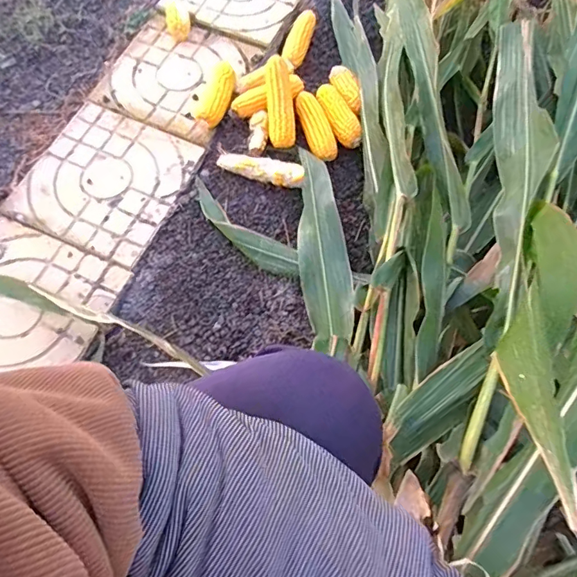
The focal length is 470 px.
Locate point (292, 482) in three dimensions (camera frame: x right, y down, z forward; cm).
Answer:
(0.3, 12.3, 29.9)

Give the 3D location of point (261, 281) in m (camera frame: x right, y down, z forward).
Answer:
(-0.046, -0.012, 0.820)

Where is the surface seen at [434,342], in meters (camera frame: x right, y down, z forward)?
(0.201, 0.074, 0.648)

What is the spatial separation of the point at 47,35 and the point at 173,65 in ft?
0.965

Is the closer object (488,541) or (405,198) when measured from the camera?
(488,541)

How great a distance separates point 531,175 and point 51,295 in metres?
0.766

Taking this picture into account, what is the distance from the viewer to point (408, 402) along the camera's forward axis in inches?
23.24

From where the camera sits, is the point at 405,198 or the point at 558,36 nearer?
the point at 405,198

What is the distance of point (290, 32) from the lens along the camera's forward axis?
99.4cm

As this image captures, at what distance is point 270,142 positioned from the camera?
916 millimetres

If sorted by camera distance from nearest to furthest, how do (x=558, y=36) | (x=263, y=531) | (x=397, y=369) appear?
(x=263, y=531)
(x=397, y=369)
(x=558, y=36)

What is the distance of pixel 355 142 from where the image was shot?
35.66 inches

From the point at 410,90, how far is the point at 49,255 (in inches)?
27.42

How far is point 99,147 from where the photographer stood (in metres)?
0.922

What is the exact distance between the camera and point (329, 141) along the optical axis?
90.4 centimetres

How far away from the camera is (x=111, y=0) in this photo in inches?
42.47

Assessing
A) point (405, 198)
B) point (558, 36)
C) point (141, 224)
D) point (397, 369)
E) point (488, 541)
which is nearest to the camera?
point (488, 541)

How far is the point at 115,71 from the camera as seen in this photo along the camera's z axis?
1003 millimetres

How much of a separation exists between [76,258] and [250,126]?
407 millimetres

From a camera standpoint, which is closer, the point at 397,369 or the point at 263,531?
the point at 263,531

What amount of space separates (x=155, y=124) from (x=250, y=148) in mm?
216

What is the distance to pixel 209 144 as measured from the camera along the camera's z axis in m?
0.931

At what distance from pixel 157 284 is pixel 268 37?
61.7cm
